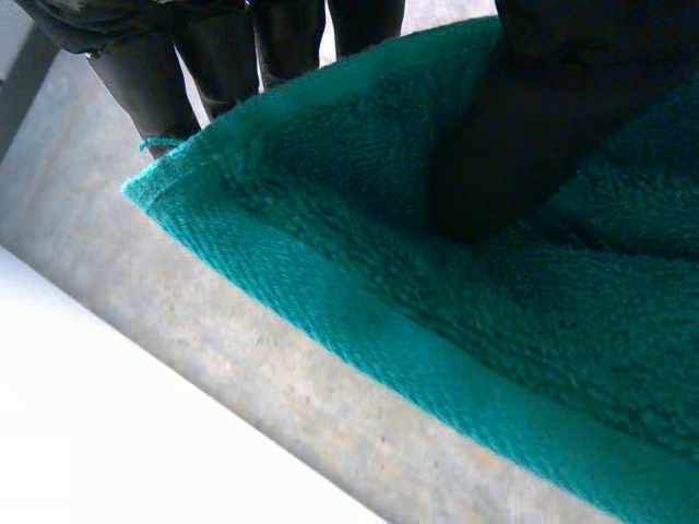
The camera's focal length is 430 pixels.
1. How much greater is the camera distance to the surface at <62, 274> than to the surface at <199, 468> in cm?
33.1 centimetres
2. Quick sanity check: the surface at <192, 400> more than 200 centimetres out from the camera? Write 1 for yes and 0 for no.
0
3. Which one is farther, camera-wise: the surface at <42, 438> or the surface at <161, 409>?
the surface at <161, 409>
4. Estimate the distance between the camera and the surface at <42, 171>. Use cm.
104.6 centimetres
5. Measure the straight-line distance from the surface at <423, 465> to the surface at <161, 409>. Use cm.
44.6 centimetres
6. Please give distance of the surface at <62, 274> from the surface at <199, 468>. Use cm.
61.5 centimetres
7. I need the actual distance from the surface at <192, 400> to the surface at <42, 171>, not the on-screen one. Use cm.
71.8 centimetres
